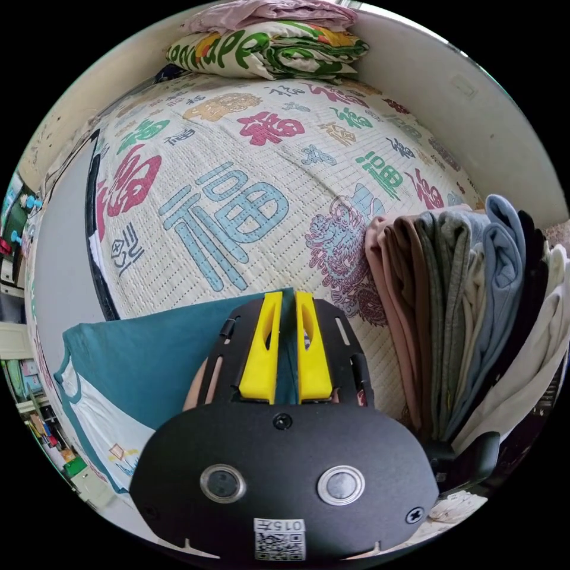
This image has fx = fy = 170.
### Give me the direct distance from the point at (407, 405) to the point at (361, 294). Measure in centimetres. Return JSON.
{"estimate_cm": 22.5}

### Give me the direct distance from the point at (256, 245) to the point at (143, 365). Measure in centimetres. Return JSON.
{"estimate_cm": 21.8}

### Give me the direct distance from the point at (285, 385) to the point at (404, 309). Measure in centimetres. Return JSON.
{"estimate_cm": 18.0}

### The point at (418, 227) is how far from the camera in centimetres? Return JSON.
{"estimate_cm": 13.1}

